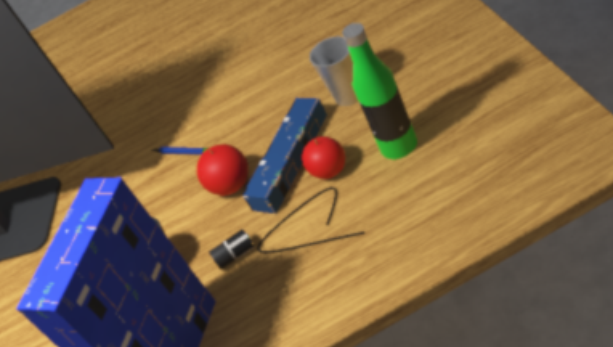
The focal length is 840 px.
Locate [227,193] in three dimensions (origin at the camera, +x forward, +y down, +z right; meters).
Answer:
(1.318, 0.031, -0.124)

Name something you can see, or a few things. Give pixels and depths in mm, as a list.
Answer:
- cup [336, 73]: 1325 mm
- battery [231, 249]: 1226 mm
- box [284, 156]: 1300 mm
- bottle [379, 97]: 1179 mm

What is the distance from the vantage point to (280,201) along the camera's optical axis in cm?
128.6

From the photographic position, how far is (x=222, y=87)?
1.543 metres

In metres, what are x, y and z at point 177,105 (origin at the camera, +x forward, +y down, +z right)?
(1.556, -0.126, -0.239)

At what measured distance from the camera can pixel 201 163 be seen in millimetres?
1310

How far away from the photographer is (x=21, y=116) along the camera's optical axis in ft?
4.285

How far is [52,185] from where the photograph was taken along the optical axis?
150.9 cm

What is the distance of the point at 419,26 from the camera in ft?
4.792

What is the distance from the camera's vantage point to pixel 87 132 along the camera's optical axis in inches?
52.52

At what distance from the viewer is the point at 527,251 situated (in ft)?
7.245
